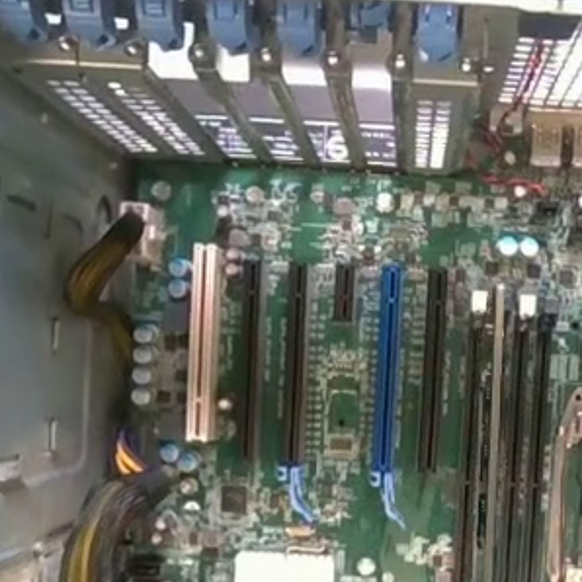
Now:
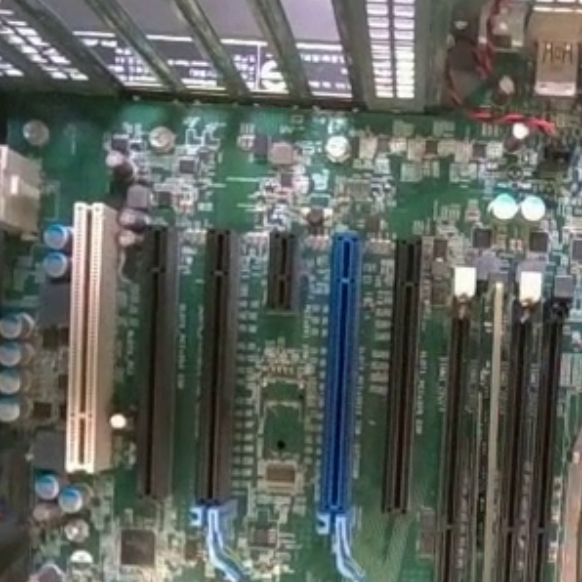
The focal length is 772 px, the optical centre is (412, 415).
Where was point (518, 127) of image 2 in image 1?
[518, 189]
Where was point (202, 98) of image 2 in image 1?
[283, 164]
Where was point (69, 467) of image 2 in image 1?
[188, 438]
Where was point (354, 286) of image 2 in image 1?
[397, 304]
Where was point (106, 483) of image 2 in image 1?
[210, 451]
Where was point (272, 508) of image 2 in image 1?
[335, 470]
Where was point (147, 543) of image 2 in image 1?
[241, 496]
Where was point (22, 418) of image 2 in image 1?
[150, 403]
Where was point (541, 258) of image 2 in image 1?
[536, 283]
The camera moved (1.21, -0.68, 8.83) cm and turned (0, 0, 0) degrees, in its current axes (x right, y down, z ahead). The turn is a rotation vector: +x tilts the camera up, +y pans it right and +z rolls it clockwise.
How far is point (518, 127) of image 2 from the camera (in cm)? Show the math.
In image 1: (518, 189)
Lens distortion: small
Corrected for the turn = (518, 189) rotated by (0, 0, 0) degrees = (518, 189)
Shift in y = 189 - 127 = 62 px
Pixels from centre = 189 - 415 = -226 px
Depth = (focal length * move down - pixels from centre * move ahead) / shift = (772 * (-0.68) - (-226) * 8.83) / 62 = (-524.96 - (-1995.58)) / 62 = 1470.62 / 62 = 23.7 cm
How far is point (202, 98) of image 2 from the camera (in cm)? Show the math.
In image 1: (283, 164)
Lens distortion: small
Corrected for the turn = (283, 164) rotated by (0, 0, 0) degrees = (283, 164)
Shift in x = 283 - 202 = 81 px
Pixels from centre = 283 - 412 = -129 px
Depth = (focal length * move right - pixels from centre * move ahead) / shift = (772 * 1.21 - (-129) * 8.83) / 81 = (934.12 - (-1139.07)) / 81 = 2073.19 / 81 = 25.6 cm
